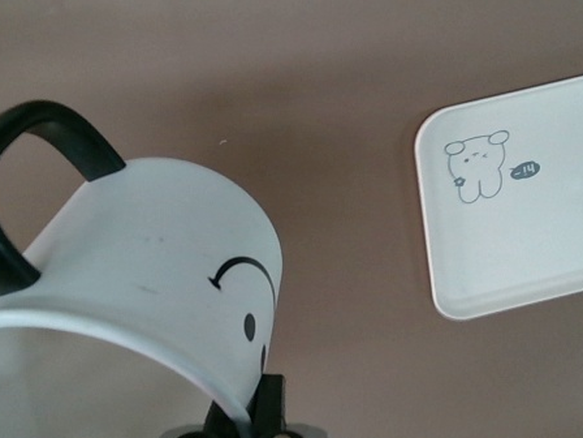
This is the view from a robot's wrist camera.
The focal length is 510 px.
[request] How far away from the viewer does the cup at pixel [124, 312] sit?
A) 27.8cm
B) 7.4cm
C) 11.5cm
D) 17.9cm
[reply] C
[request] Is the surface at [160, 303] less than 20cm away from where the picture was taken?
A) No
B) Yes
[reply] B
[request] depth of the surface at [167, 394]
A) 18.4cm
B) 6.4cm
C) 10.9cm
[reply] A
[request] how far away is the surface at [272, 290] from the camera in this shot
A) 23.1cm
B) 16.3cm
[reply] B
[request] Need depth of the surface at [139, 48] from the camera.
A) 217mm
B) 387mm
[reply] B
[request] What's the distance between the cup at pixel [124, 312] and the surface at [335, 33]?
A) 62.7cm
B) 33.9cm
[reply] B
